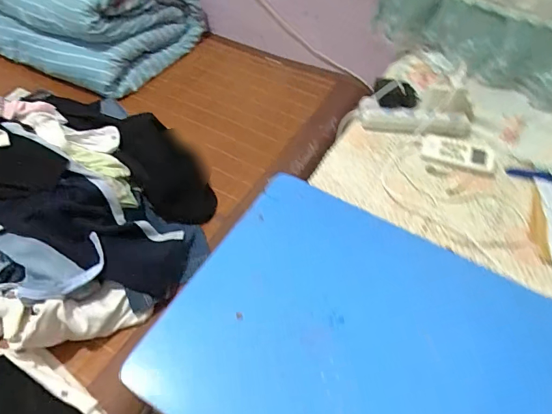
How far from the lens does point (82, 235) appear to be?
85.8 cm

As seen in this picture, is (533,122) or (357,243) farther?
(533,122)

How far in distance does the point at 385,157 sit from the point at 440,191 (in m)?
0.116

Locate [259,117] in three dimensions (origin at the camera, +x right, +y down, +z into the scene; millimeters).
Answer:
(-57, -305, 1408)

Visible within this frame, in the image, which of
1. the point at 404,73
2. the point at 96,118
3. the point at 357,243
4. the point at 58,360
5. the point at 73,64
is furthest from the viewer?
the point at 73,64

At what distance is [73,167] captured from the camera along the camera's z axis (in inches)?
34.58

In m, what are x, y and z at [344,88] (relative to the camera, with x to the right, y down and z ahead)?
(0.226, -0.391, 1.358)

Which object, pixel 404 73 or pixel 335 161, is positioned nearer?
pixel 335 161

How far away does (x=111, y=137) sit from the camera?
1.043 m

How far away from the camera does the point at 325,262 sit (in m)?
0.589

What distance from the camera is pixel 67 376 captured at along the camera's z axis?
0.796m

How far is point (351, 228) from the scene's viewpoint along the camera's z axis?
622mm

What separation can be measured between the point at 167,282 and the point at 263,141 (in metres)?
0.645

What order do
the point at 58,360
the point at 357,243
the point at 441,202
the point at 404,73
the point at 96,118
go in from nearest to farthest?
the point at 357,243 → the point at 441,202 → the point at 58,360 → the point at 404,73 → the point at 96,118

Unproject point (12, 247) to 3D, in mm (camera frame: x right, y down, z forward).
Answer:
(-505, 77, 790)

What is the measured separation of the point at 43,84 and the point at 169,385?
1325mm

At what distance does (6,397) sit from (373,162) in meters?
0.756

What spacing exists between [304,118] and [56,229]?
33.53 inches

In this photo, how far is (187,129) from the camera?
140.5cm

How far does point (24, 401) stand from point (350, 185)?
67.2cm

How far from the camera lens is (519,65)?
0.825 metres

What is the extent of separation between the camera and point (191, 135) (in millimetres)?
1401
